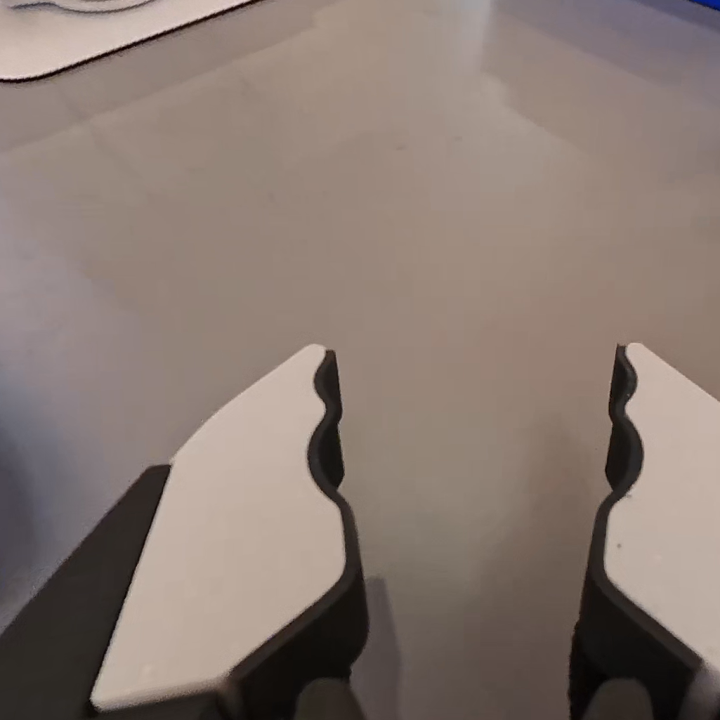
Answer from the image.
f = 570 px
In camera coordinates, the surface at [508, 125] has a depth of 0.322 m.
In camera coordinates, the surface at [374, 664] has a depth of 0.163 m.
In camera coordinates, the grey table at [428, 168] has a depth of 0.307 m.
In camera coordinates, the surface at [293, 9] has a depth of 0.448 m.
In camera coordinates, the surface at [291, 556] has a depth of 0.077 m.
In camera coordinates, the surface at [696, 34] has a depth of 0.359 m.
